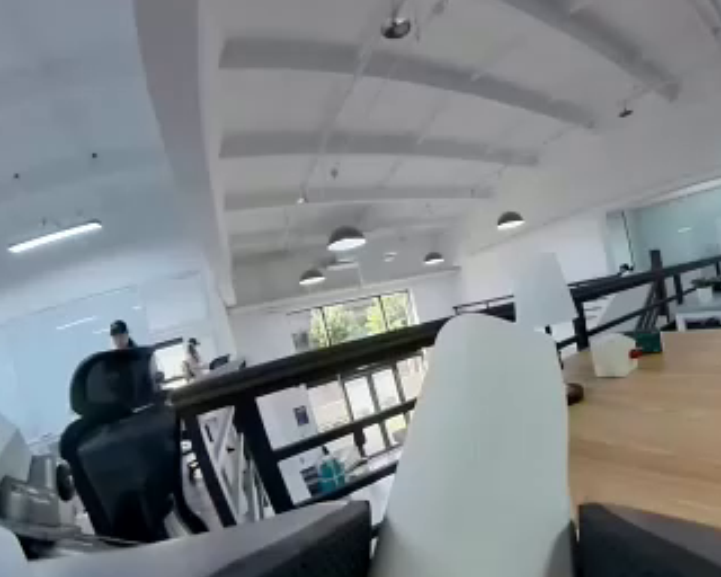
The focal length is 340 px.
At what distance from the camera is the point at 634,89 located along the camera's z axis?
11.750 feet

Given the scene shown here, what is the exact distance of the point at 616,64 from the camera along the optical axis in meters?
2.919

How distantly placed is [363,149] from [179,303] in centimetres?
366.5

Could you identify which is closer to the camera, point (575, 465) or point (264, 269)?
point (575, 465)

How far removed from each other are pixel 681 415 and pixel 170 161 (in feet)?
8.202

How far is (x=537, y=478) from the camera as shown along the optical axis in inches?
3.21

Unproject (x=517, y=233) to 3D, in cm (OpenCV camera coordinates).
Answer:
(299.3, -116.9, 621.8)

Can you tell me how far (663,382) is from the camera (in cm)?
59.0

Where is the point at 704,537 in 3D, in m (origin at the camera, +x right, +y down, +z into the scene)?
(0.067, 0.050, 0.034)

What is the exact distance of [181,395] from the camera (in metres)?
0.840

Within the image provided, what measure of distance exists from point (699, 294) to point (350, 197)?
5239mm

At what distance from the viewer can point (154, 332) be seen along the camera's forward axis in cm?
537.2

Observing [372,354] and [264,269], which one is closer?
[372,354]

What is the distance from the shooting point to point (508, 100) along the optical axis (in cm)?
413.7

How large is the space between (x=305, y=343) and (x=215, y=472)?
5.610m

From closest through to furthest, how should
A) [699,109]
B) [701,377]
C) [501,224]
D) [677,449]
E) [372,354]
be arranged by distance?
[677,449]
[701,377]
[372,354]
[699,109]
[501,224]

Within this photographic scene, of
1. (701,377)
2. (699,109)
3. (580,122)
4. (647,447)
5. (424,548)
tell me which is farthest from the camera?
(580,122)

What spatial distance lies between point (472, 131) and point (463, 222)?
81.53 inches

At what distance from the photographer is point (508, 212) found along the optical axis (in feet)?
19.823

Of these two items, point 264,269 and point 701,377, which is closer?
point 701,377

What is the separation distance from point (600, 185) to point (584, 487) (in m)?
6.019

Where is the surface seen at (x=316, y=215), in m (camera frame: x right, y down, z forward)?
(-0.814, -1.325, 6.428)

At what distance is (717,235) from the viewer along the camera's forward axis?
3.108 meters
